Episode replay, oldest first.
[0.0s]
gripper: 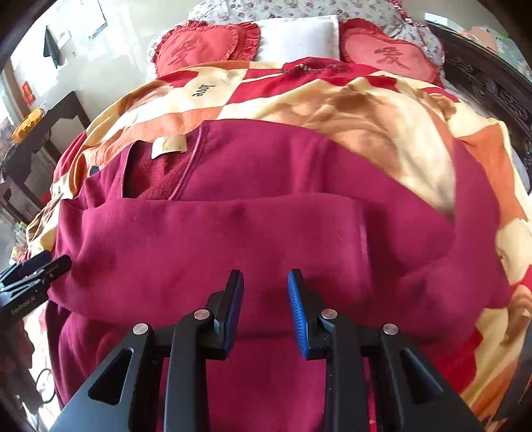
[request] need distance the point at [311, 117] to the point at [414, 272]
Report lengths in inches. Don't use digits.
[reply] Six inches.
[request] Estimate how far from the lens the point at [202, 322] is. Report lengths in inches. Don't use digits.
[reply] Three inches.
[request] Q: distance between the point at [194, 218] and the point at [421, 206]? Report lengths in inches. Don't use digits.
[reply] Seven inches.
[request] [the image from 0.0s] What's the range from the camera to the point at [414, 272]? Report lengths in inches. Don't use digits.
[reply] Five inches.
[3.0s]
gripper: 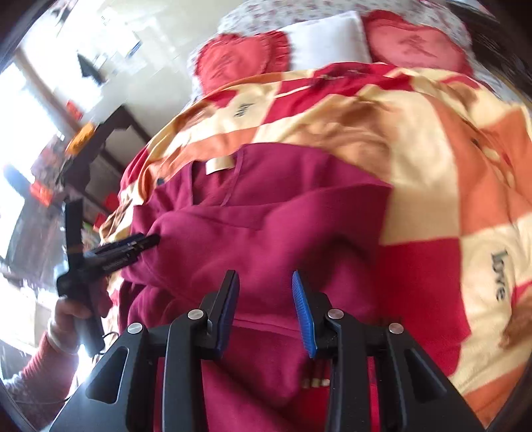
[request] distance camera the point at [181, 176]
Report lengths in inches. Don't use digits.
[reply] Thirteen inches.
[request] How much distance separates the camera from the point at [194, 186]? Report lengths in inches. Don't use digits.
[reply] Twelve inches.
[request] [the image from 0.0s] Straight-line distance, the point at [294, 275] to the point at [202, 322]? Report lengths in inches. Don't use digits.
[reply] Two inches.
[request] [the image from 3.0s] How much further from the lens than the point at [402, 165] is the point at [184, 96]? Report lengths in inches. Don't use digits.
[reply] Forty-one inches.
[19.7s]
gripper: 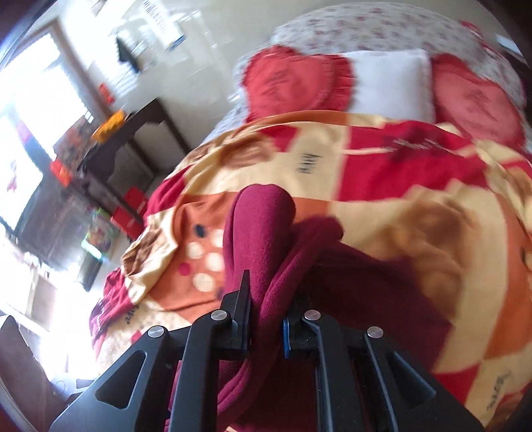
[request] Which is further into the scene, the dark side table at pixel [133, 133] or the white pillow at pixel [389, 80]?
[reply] The dark side table.
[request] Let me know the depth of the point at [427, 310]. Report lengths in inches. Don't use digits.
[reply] Five inches.
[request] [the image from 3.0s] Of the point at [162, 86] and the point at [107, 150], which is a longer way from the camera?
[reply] The point at [107, 150].
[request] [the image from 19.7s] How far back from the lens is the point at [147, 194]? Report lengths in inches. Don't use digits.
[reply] Seventy-nine inches.
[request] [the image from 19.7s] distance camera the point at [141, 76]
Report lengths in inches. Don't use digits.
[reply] Forty-five inches.
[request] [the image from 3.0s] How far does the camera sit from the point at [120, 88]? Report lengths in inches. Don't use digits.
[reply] Forty-three inches.
